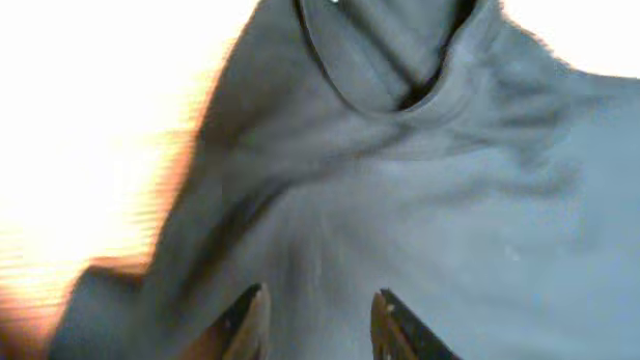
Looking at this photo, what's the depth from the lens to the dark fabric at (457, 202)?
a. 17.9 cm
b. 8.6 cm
a
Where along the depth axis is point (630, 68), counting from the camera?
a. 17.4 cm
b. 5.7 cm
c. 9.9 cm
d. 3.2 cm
a
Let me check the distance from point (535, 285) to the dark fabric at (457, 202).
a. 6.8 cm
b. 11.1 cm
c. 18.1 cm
a
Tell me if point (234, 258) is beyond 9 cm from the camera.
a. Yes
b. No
a
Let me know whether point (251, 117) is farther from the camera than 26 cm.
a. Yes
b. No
b
